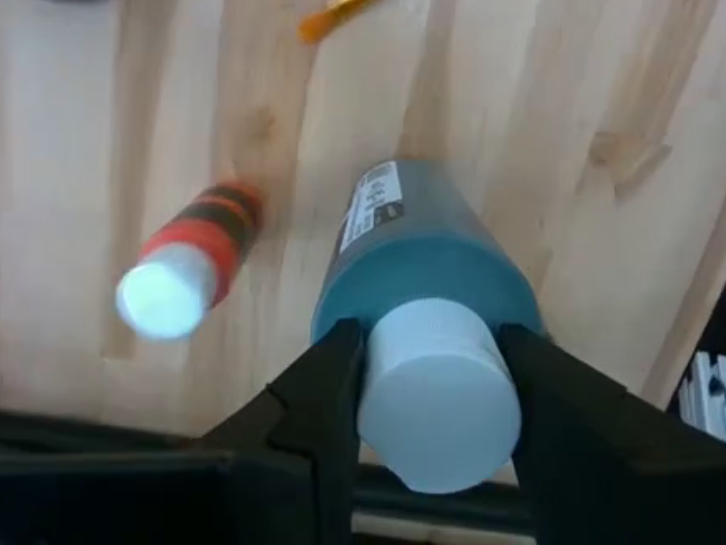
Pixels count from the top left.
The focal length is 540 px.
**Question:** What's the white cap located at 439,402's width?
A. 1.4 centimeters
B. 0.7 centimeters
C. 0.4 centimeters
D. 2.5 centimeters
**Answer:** D

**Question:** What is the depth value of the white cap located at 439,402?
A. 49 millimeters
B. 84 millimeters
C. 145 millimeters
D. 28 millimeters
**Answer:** B

